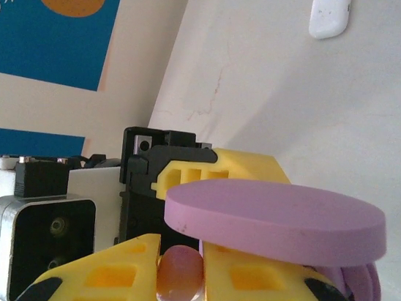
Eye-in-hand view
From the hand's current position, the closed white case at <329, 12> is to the right.
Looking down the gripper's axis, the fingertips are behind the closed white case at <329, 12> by 31.0 cm.
